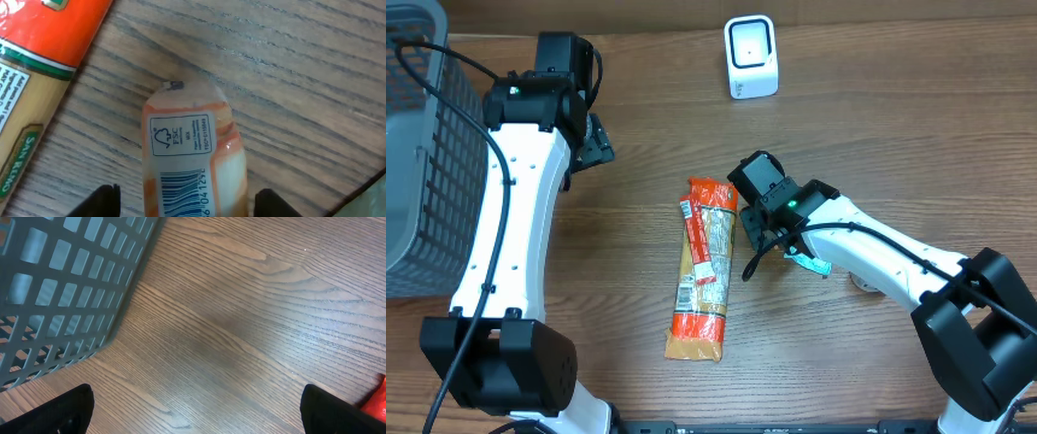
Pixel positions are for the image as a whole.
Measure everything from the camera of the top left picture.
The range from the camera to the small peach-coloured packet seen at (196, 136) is 8.7 centimetres.
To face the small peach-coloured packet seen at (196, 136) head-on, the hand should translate 0.2 centimetres right and 2.3 centimetres up.
